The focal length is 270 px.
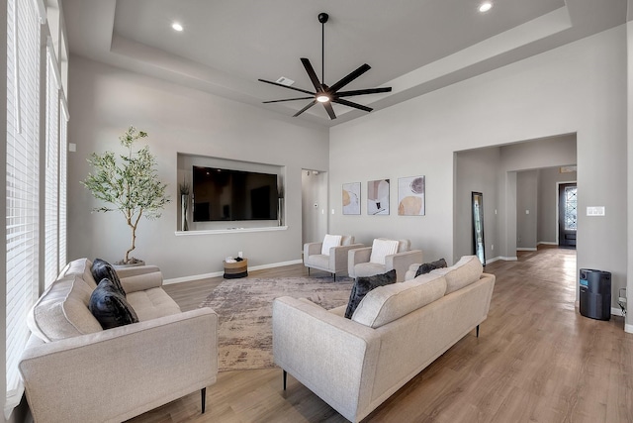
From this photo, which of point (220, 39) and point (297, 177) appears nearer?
point (220, 39)

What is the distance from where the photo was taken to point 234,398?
1845 mm

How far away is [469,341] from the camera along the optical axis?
2.62m

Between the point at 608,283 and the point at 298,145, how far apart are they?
5.55 meters

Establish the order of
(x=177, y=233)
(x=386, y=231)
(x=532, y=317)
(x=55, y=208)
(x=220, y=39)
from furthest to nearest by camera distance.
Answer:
(x=386, y=231)
(x=177, y=233)
(x=220, y=39)
(x=532, y=317)
(x=55, y=208)

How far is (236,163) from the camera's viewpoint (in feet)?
18.1

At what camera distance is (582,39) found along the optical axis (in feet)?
11.4

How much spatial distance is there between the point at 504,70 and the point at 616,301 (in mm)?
3429

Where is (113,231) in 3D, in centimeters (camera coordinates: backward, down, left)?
(-411, 30, 310)

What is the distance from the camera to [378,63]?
448cm

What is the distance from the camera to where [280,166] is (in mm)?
6164

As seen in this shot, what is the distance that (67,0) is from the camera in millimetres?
2801

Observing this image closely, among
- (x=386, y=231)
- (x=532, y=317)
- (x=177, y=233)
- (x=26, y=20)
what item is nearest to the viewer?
(x=26, y=20)

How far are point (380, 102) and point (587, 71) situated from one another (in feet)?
9.87

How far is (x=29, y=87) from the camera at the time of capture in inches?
65.5

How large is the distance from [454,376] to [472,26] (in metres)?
4.14

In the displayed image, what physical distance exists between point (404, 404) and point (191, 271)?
4175 mm

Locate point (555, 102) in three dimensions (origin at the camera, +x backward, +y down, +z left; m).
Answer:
(-3.70, -1.49, -3.28)

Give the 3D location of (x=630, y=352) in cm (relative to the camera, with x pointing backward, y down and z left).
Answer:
(-241, 126, -281)

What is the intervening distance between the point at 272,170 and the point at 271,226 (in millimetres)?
1249

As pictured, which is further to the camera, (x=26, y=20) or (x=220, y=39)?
(x=220, y=39)

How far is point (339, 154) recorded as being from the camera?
6828mm

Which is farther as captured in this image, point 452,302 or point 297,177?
point 297,177
